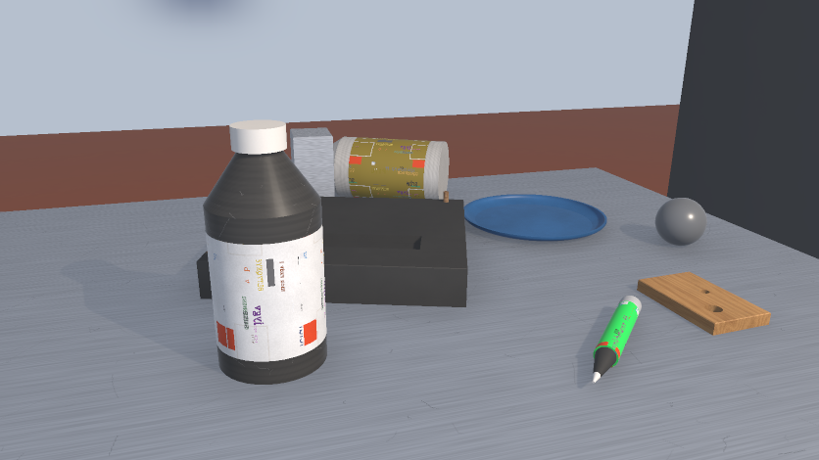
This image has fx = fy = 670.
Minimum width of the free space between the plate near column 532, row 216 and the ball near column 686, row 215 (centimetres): 4.3
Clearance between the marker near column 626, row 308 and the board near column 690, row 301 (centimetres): 2.7
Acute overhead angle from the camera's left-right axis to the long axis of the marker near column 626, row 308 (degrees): 63
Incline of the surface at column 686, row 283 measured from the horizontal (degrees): 0
